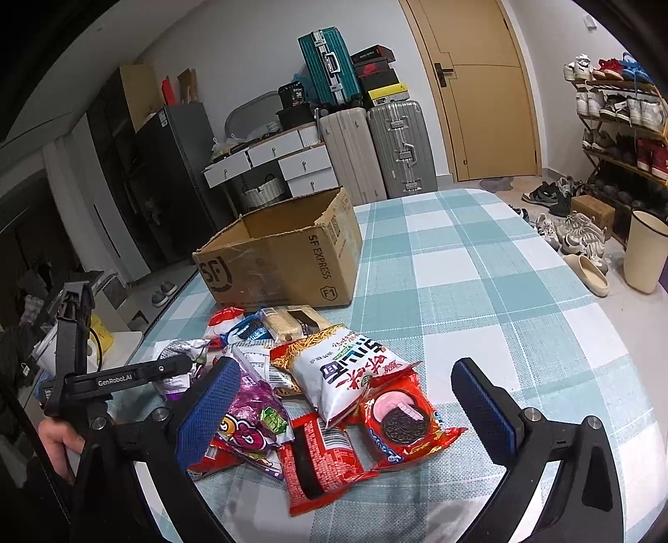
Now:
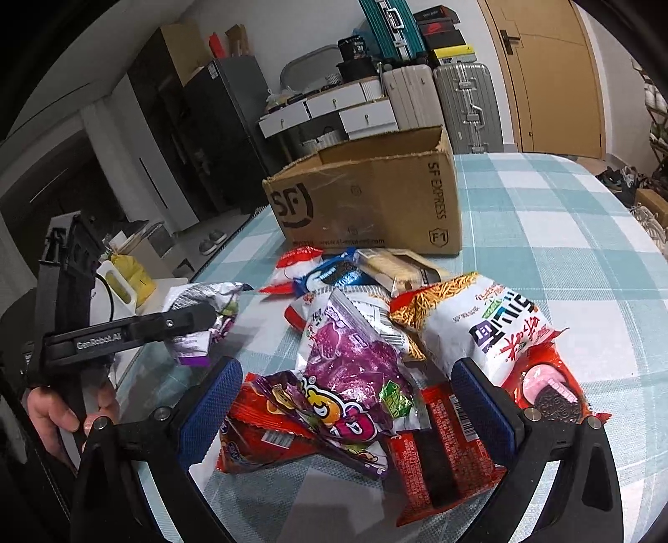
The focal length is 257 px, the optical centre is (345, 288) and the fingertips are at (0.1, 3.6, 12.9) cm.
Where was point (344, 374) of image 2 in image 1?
[237, 402]
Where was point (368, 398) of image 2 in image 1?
[252, 418]
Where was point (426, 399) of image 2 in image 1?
[303, 420]
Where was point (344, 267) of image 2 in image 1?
[255, 324]
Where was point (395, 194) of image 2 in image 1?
[289, 262]
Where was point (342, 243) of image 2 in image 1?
[257, 303]
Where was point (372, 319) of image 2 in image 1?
[262, 365]
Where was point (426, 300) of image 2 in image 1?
[294, 349]
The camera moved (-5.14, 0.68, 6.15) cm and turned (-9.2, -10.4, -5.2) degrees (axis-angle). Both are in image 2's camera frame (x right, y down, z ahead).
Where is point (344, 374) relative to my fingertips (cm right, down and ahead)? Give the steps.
In image 1: (237, 402)
Lens distortion: too large to triangulate
Depth by eye ≈ 12.0 cm
Right of the camera = (x − centre x) × depth / focal length = (344 − 345) × 12.0 / 257 = 0.0 cm
Down from the camera = (y − centre y) × depth / focal length = (374 − 288) × 12.0 / 257 = 4.0 cm
From the fingertips = (right, down, depth) − fingertips = (0.0, 4.0, 12.0) − (0.1, 3.6, 12.9) = (-0.1, 0.4, -0.9) cm
If I closed now, would that point be between the fingertips? yes
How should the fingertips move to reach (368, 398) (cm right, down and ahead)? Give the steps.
In image 1: (252, 418)
Lens distortion: too large to triangulate
Depth by eye ≈ 11.2 cm
Right of the camera ≈ 1.0 cm
Down from the camera ≈ 5.1 cm
From the fingertips = (right, down, depth) − fingertips = (1.0, 5.1, 11.2) − (0.1, 3.6, 12.9) = (0.9, 1.5, -1.7) cm
If I closed now, would that point be between the fingertips? yes
